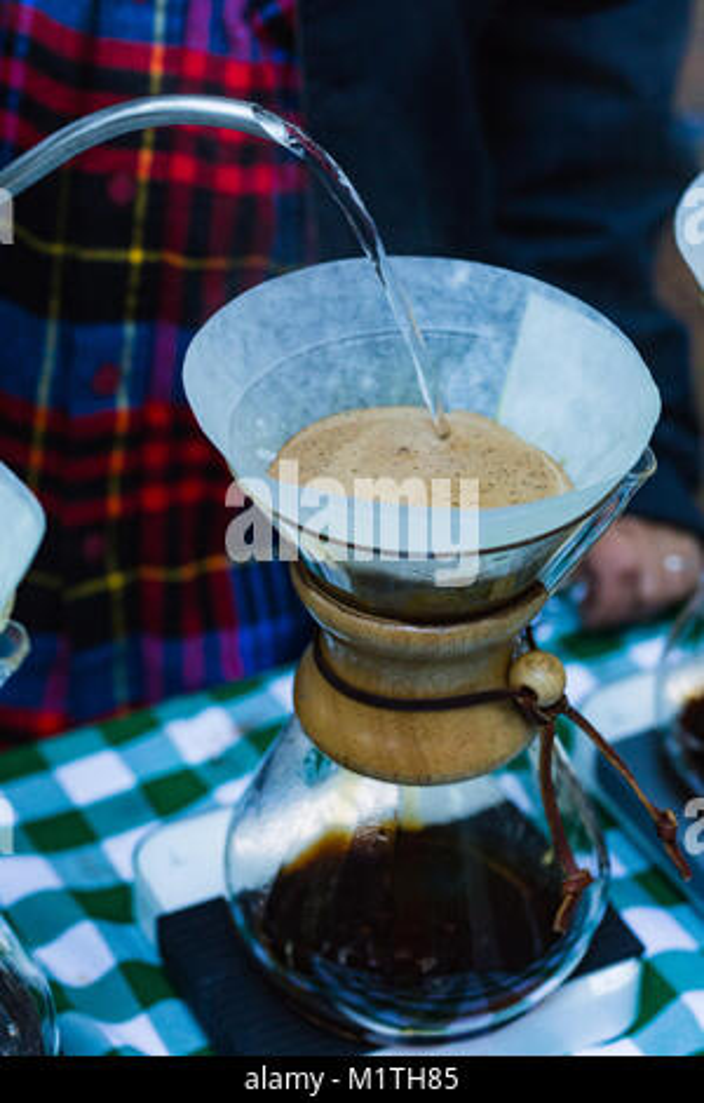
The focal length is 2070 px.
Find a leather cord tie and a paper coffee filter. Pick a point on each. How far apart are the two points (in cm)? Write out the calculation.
Leather cord tie: pixel (547, 773), depth ≈ 67.6 cm
Paper coffee filter: pixel (374, 367), depth ≈ 71.8 cm
Offset across the image ≈ 14.8 cm
Depth offset = 71.8 - 67.6 = 4.2 cm
Total distance = √(offset across the image² + depth offset²) = √(14.8² + 4.2²) = 15.4 cm
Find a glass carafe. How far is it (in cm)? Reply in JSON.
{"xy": [409, 892], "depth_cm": 69.4}
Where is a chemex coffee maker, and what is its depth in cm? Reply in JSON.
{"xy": [425, 653], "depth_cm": 65.1}
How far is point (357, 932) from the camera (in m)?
0.697
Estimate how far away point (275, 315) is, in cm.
69.3
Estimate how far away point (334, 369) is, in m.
0.711
